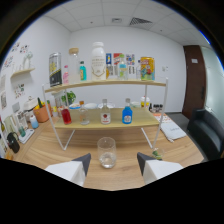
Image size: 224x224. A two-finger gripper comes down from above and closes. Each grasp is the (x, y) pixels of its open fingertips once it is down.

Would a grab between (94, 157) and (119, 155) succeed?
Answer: No

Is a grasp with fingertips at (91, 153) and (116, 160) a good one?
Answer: No

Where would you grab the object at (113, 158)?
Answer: [[95, 149], [118, 147]]

